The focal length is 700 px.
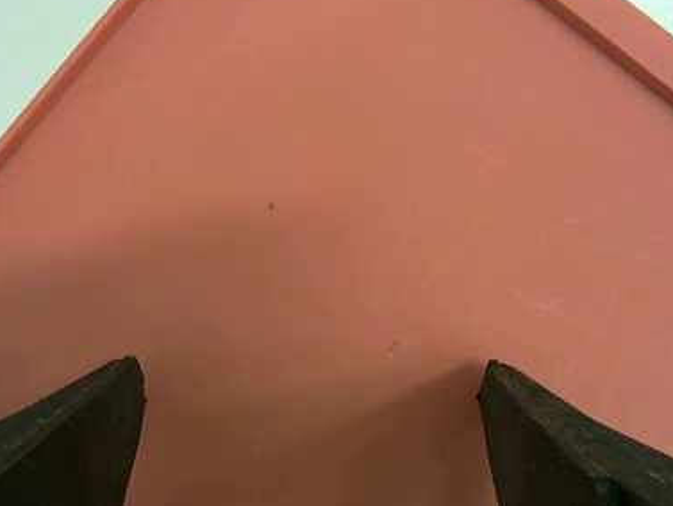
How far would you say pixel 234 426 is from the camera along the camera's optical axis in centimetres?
15.3

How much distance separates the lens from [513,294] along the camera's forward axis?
0.153 meters

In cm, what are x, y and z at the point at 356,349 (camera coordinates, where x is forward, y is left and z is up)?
(15.3, -0.4, -2.1)

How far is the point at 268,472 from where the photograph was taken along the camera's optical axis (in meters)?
0.151

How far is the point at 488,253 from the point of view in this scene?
15.4cm

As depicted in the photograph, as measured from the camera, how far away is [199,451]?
15.2cm

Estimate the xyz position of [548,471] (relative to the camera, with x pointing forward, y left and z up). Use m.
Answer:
(0.101, -0.031, -0.032)

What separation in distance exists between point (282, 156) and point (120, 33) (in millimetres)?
46

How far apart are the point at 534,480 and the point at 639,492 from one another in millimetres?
34

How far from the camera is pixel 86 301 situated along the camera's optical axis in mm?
156

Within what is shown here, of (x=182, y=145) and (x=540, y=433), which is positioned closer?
(x=540, y=433)

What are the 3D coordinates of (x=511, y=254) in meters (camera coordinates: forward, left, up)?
(0.154, -0.039, -0.001)

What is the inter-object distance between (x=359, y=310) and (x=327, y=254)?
0.014m

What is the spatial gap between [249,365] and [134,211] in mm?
43

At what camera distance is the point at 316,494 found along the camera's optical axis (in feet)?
0.492

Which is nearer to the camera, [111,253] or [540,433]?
[540,433]

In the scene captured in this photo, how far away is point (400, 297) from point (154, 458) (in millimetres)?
65

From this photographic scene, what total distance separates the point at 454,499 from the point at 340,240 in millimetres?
62

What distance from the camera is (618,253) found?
0.153 metres

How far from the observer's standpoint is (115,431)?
0.132m

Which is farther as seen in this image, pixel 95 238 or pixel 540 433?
pixel 95 238
